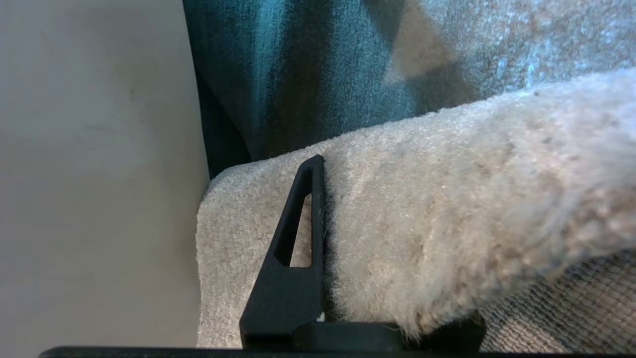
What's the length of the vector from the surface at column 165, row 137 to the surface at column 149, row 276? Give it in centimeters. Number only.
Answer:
10.7
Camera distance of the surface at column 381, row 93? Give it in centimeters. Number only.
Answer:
22.9
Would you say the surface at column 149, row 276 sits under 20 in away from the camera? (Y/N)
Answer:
Y
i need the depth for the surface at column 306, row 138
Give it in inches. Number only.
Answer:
13.6
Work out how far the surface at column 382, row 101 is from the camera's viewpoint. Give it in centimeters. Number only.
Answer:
23.2
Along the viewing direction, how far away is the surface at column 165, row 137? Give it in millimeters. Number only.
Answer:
157
